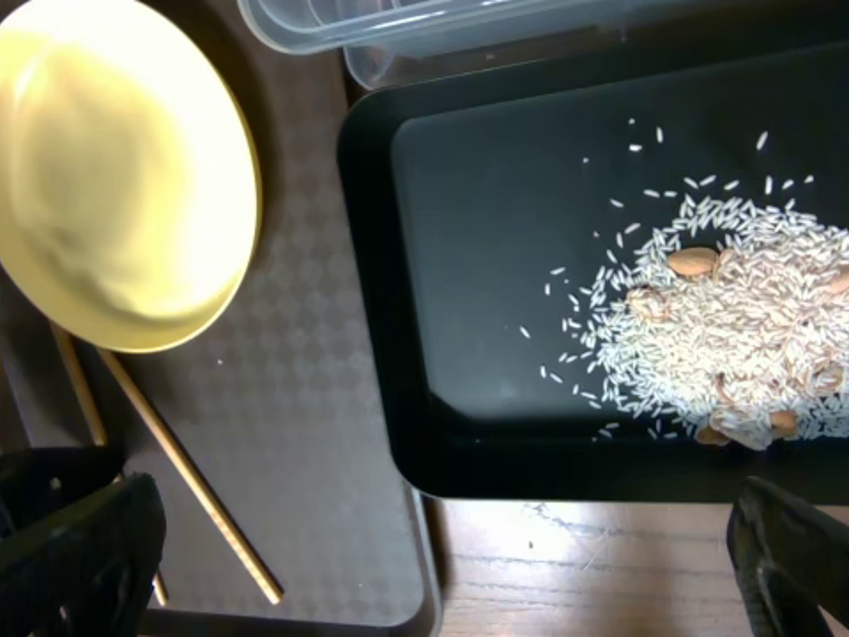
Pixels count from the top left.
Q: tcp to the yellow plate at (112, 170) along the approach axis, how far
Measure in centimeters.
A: Still 24.8 centimeters.
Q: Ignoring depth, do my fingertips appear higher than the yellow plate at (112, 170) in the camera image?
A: No.
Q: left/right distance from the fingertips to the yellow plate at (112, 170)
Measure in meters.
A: 0.183 meters left, more or less.
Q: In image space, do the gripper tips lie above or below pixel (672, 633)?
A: In the picture, the gripper tips are above pixel (672, 633).
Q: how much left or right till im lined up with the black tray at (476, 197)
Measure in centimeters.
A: Probably 1.6 centimeters right.
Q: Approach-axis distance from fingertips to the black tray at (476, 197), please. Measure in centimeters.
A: 19.8 centimeters in the pointing direction.
